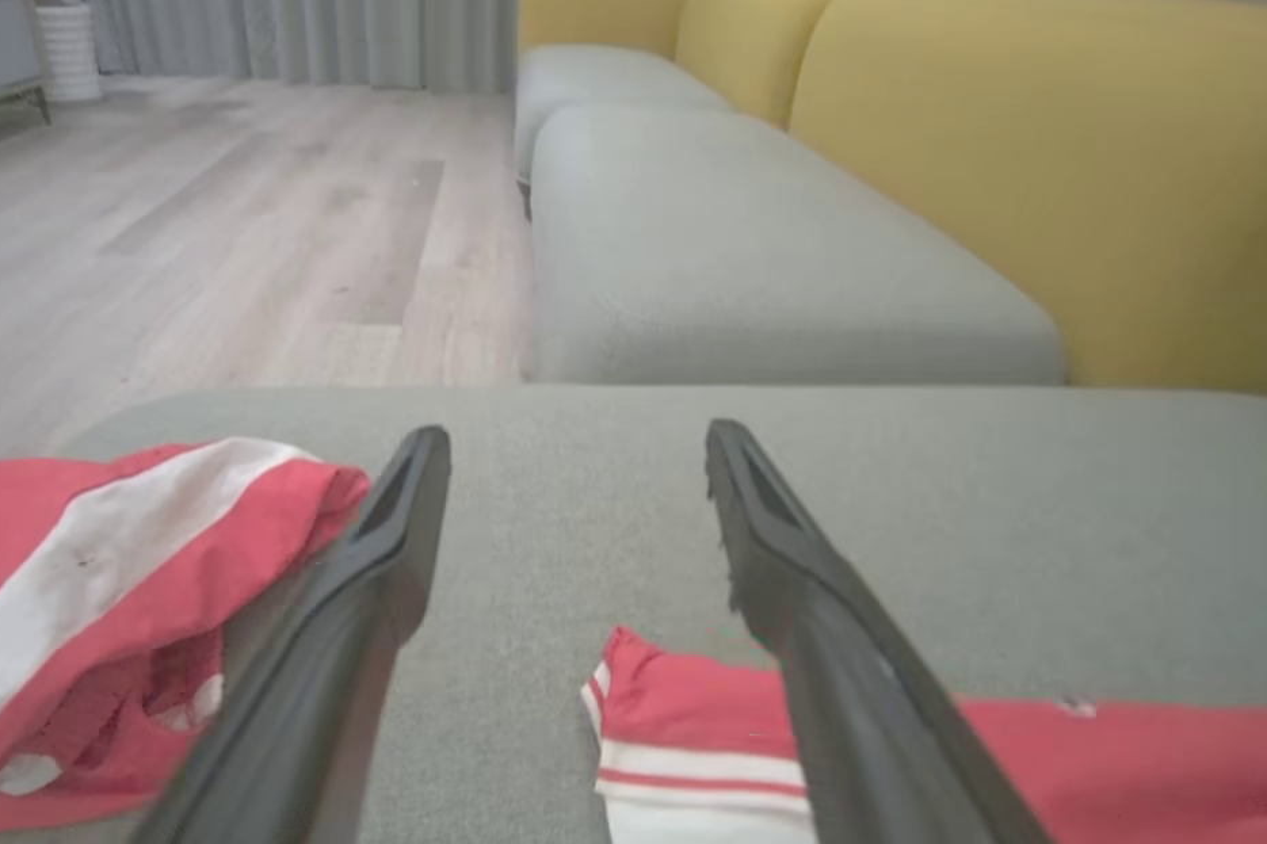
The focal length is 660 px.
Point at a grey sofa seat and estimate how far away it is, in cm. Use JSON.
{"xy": [735, 270], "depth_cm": 73.9}
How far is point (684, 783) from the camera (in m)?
0.227
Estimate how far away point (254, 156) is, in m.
2.233
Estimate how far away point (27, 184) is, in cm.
185.9
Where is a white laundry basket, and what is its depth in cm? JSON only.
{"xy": [67, 22], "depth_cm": 255.5}
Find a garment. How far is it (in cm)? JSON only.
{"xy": [18, 690], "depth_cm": 17.7}
